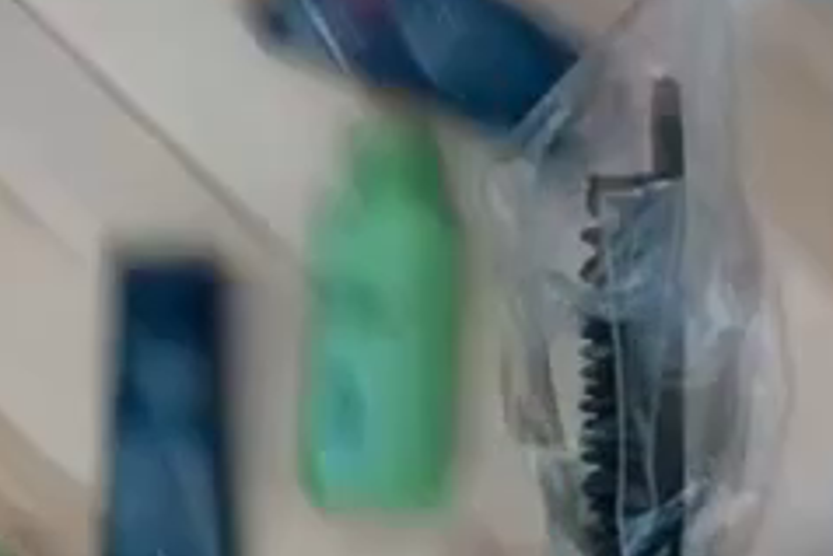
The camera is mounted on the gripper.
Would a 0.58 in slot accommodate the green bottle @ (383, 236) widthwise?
no
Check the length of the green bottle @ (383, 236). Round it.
Around 4 in, longest side.
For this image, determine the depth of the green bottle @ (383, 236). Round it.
About 11 in.
